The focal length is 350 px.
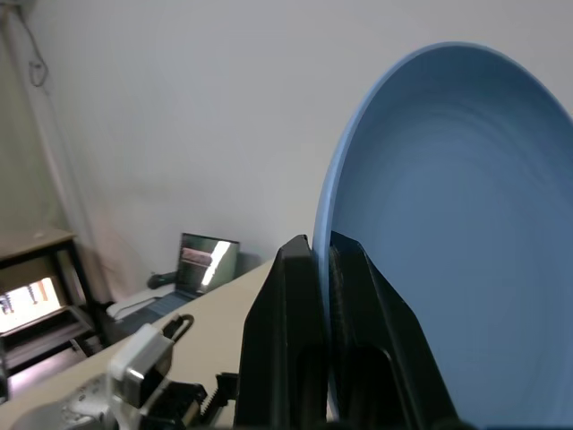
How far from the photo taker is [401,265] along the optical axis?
0.13m

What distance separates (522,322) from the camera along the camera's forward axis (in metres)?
0.15

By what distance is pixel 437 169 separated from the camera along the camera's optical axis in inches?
5.67

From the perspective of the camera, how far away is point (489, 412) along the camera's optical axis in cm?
13.9

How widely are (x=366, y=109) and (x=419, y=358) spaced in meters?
0.07

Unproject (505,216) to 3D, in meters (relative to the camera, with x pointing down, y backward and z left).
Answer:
(0.000, -0.161, -0.101)

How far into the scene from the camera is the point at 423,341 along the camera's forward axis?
6.4 centimetres

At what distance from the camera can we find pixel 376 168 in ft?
0.41

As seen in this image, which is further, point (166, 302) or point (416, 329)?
point (166, 302)

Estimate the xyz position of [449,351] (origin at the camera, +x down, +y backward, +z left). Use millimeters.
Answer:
(52, -135, -63)

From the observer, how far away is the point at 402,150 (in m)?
0.13

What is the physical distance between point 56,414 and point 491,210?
15.16 inches

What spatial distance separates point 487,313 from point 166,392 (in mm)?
255

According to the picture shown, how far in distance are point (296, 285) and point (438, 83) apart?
0.11 meters

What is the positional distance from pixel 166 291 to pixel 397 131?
3.725 feet

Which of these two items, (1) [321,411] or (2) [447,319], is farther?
(2) [447,319]

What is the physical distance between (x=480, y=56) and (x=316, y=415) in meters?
0.14

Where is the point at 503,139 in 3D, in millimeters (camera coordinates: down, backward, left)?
(-36, -162, -101)

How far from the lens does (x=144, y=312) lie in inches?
41.11

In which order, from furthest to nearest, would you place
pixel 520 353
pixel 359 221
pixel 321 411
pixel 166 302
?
pixel 166 302, pixel 520 353, pixel 359 221, pixel 321 411

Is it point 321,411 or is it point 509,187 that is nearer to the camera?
point 321,411

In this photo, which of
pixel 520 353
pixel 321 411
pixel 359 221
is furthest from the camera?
pixel 520 353

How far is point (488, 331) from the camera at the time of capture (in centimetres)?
14.7
